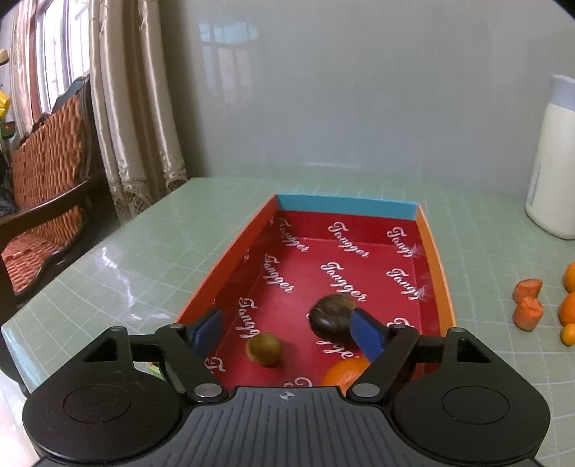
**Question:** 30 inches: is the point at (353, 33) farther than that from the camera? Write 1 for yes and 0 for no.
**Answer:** 0

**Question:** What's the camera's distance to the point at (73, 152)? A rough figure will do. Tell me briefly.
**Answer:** 22 inches.

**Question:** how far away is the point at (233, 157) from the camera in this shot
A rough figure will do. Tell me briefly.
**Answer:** Looks like 23 inches.

